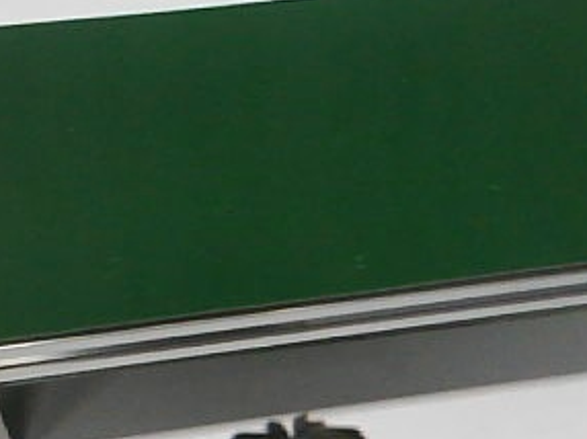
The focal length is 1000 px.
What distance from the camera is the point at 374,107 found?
0.376 metres

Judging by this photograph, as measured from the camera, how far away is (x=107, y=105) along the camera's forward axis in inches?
14.73

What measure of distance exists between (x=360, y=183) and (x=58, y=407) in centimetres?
13.9

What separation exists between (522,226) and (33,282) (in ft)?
0.533

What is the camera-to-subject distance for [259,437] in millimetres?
114

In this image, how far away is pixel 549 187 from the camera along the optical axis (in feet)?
1.152

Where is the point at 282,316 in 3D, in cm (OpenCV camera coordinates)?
(-0.4, 3.1, 32.0)

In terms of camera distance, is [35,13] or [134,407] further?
[35,13]

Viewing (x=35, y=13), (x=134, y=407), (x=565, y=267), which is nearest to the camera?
(x=565, y=267)

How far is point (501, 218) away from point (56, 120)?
0.163m

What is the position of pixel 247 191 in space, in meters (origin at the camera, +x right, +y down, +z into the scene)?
(-0.016, -0.010, 0.349)

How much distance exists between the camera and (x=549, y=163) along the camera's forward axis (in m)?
0.359

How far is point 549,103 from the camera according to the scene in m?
0.378

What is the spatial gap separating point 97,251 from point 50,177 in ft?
0.126

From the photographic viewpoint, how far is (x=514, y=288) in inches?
13.00

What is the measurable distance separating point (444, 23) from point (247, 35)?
79 mm

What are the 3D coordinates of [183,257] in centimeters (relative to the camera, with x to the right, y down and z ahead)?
(-3.6, 1.2, 32.9)

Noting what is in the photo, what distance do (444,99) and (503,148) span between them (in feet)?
0.103

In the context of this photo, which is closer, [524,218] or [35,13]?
[524,218]

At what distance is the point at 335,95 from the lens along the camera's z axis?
0.380m

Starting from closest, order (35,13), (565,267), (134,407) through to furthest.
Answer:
(565,267) → (134,407) → (35,13)

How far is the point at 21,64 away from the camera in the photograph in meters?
0.387
